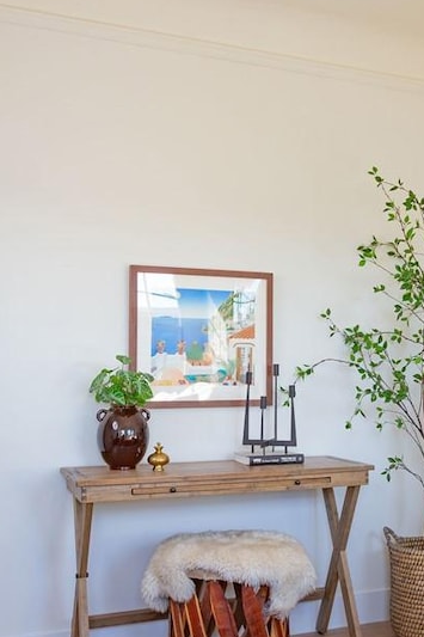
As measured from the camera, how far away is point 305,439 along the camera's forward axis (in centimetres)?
353

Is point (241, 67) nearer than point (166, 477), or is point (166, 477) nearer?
point (166, 477)

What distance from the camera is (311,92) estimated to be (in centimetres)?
366

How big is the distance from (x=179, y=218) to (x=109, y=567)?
1.48 meters

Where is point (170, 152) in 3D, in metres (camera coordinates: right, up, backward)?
(-0.18, 0.71, -3.42)

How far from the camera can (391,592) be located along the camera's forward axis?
3.32 metres

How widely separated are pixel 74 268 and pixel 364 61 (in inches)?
67.5

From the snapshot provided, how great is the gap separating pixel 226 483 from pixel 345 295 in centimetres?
117

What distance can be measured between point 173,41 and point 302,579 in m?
2.28

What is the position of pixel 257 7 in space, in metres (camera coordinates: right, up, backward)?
(0.21, 1.39, -3.54)

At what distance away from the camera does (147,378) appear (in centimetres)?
310

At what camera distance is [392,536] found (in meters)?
3.37

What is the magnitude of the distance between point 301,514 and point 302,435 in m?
0.35

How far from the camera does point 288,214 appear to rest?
11.7 ft

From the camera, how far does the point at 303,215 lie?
142 inches

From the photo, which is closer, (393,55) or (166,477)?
(166,477)

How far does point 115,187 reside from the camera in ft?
10.9

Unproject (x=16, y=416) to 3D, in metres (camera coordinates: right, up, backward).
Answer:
(-0.76, -0.39, -3.15)

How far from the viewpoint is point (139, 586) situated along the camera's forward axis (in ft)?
10.7

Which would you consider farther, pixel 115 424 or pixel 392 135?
pixel 392 135

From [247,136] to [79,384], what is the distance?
1324 millimetres
